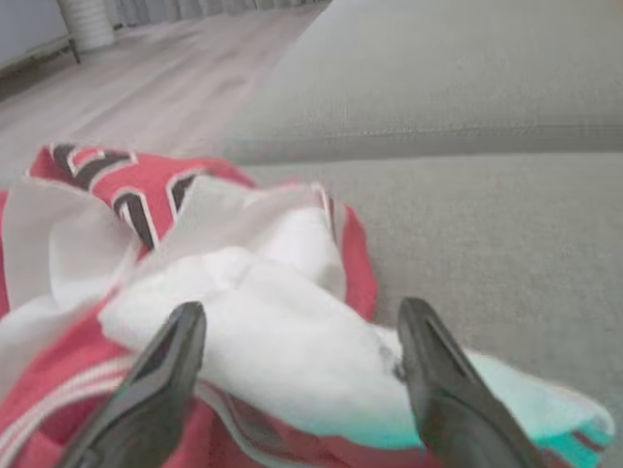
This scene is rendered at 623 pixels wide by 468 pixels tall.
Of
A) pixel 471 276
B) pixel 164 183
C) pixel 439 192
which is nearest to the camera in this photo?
pixel 164 183

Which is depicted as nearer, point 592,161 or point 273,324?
point 273,324

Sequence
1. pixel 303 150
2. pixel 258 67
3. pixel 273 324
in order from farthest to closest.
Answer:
pixel 258 67, pixel 303 150, pixel 273 324

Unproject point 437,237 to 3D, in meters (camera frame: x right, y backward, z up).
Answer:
(0.060, -0.233, -0.002)

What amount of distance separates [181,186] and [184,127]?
5.019 feet

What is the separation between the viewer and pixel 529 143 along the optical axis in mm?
455

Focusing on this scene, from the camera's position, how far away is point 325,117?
516mm

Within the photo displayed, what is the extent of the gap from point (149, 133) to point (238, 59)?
86.8 cm

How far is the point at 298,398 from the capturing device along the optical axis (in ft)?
0.324

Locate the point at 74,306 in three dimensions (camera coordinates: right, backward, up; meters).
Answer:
(-0.076, -0.149, -0.023)

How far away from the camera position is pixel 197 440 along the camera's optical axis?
114 mm

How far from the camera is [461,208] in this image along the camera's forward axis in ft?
0.838

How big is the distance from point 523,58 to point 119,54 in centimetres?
291.0

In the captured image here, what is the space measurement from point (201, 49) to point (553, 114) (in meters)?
2.532

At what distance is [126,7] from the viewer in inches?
146.71

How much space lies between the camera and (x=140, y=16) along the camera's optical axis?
3.739 meters

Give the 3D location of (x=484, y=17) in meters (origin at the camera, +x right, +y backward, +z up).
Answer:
(0.227, -0.664, 0.285)

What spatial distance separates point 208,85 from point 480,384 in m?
2.103

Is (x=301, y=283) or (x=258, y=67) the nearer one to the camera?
(x=301, y=283)

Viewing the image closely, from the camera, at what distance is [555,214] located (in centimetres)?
24.1

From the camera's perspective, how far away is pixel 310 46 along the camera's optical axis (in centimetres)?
73.5

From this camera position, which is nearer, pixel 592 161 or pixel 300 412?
pixel 300 412

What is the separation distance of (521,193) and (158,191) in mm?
192
